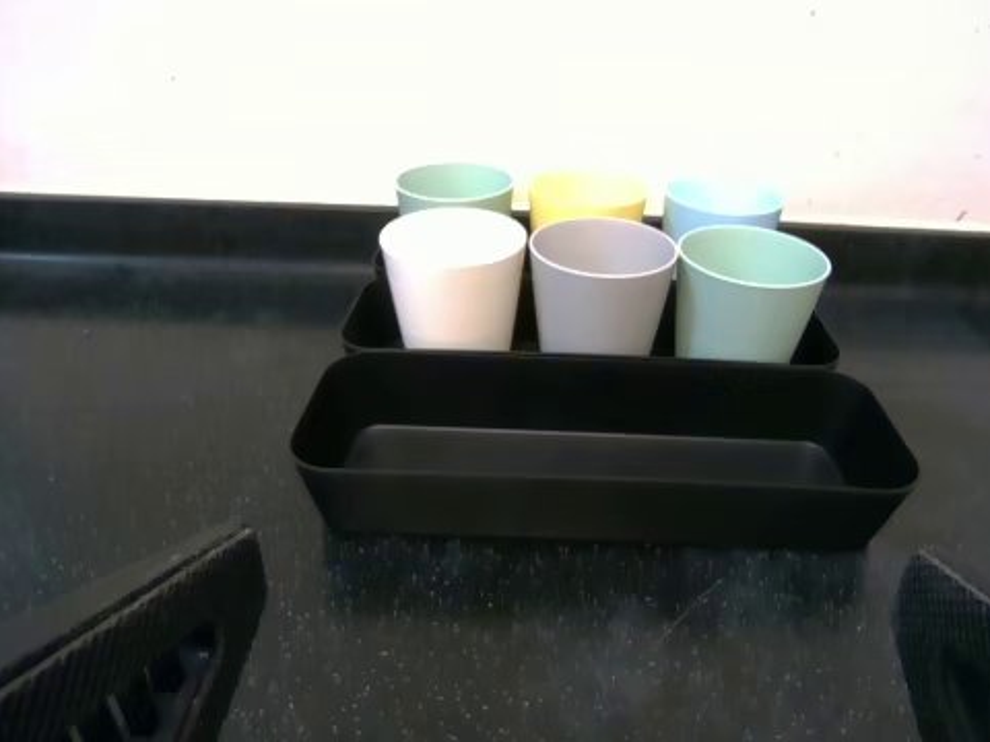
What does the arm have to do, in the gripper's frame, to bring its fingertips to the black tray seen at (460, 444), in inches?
Go 2.3 in to the left, 4.5 in down and 8.6 in forward.
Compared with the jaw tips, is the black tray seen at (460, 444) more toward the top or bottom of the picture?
The black tray seen at (460, 444) is closer to the top edge than the jaw tips.
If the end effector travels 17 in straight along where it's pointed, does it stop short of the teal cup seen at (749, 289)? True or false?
False.
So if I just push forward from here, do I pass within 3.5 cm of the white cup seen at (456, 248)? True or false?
False.
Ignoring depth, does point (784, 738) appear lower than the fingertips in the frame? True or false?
True.
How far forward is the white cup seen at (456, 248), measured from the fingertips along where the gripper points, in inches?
Approx. 12.1 in.
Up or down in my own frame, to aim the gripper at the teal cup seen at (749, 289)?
To aim directly at the teal cup seen at (749, 289), the end effector must shift, in its own frame, down.
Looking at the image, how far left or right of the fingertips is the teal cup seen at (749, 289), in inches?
About 3.4 in to the right, I think.
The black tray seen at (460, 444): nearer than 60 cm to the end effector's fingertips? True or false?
True.
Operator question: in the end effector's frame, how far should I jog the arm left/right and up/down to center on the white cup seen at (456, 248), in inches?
In the gripper's frame, pointing the fingers straight at the white cup seen at (456, 248) calls for a shift of 2.8 in to the left and 1.4 in down.
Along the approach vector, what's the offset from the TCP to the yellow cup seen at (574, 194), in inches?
About 15.4 in along the axis.
